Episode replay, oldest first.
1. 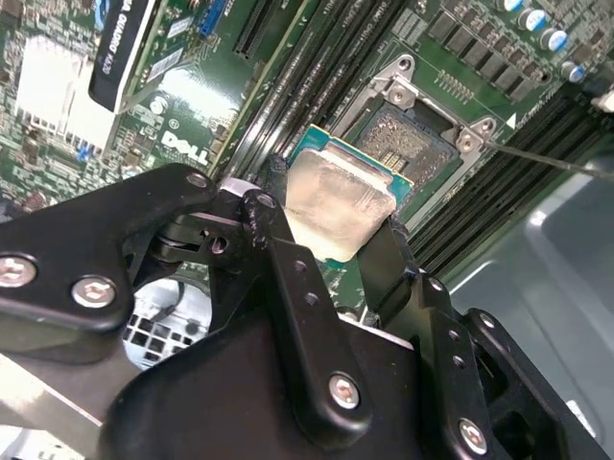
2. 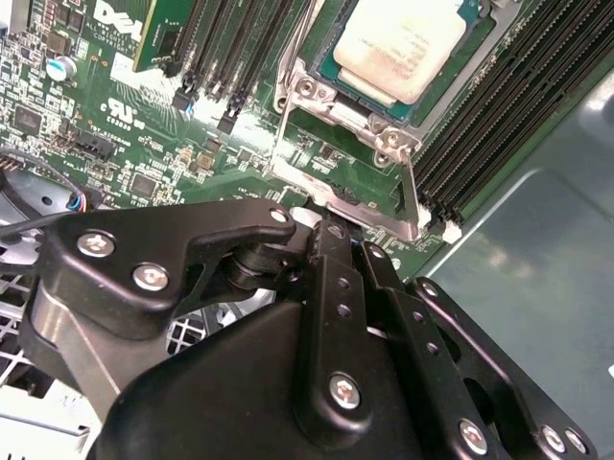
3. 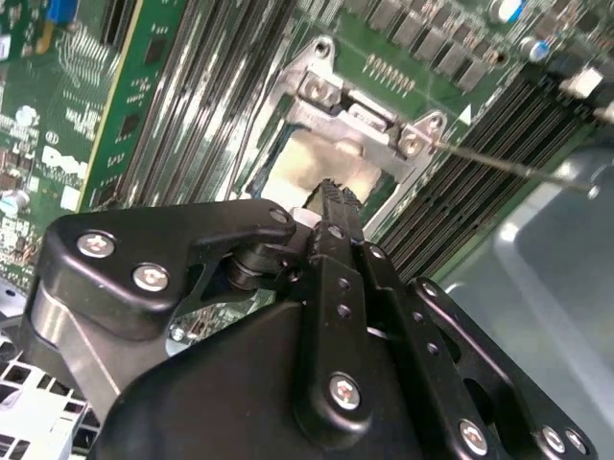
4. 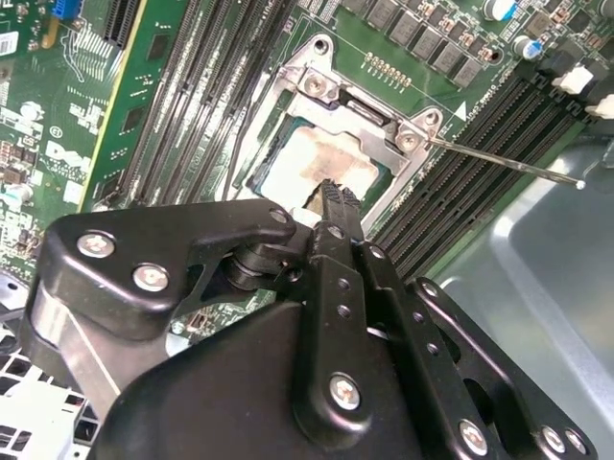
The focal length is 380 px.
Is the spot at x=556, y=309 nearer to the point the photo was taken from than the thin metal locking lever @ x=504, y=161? No.
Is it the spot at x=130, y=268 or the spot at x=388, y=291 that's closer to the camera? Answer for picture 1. The spot at x=130, y=268.
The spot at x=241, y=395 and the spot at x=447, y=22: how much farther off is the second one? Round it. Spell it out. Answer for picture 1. Eleven centimetres.
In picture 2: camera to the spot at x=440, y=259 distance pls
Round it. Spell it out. Twenty-two centimetres.
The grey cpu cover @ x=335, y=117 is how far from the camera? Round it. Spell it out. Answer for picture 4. Sixteen centimetres.
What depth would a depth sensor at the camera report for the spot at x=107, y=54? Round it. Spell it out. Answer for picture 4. Fifteen centimetres.
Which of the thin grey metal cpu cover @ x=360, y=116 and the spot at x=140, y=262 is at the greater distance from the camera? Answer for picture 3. The thin grey metal cpu cover @ x=360, y=116.
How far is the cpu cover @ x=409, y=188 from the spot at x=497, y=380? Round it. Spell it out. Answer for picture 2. Eleven centimetres.
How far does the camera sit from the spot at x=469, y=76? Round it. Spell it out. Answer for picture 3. Fourteen centimetres.
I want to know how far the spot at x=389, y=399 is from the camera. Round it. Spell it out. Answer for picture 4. Seven centimetres.
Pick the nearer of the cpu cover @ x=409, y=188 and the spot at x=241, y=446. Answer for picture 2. The spot at x=241, y=446.
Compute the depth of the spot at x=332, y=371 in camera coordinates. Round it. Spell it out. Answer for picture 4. Six centimetres.
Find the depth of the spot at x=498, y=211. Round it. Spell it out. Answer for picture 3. Eighteen centimetres.
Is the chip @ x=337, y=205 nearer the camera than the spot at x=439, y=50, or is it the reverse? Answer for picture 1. The chip @ x=337, y=205.
